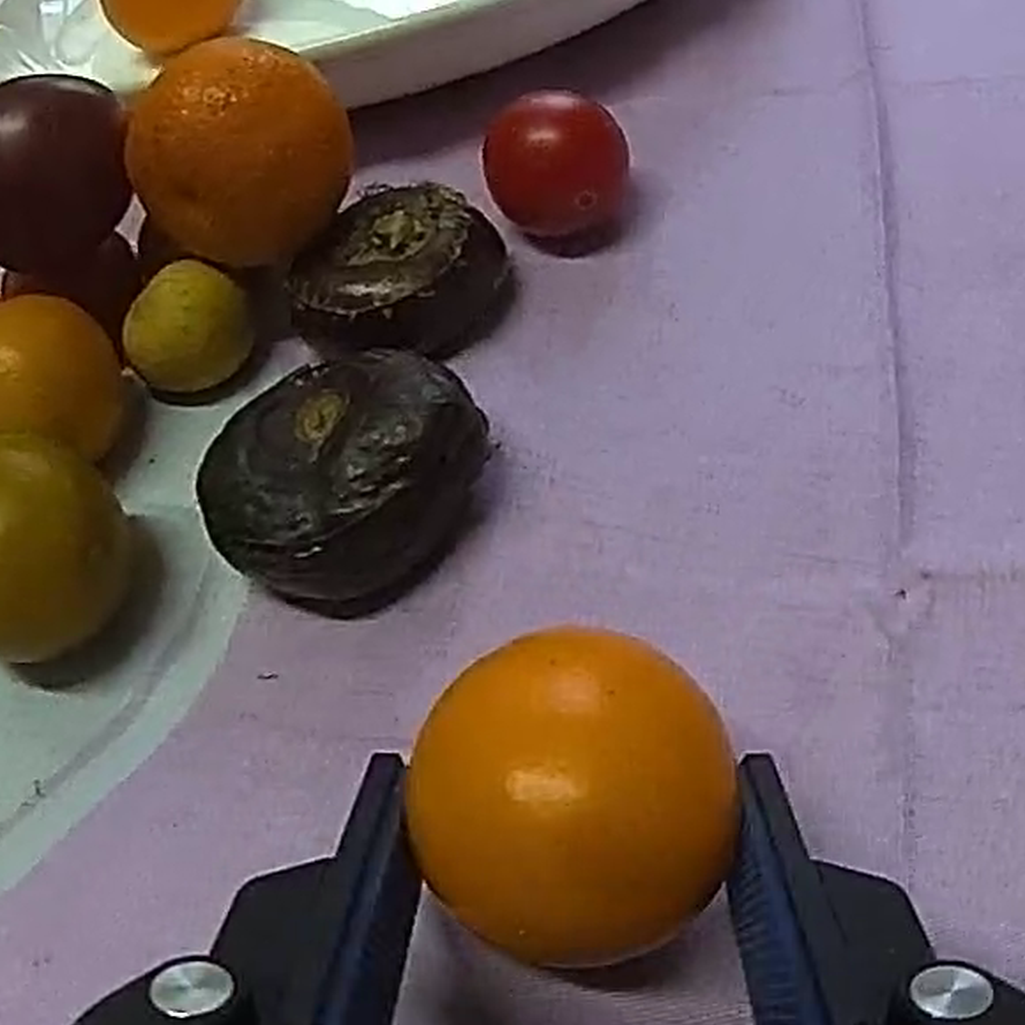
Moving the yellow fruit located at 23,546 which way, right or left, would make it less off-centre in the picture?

right

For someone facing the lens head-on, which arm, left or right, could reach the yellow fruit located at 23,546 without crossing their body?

right

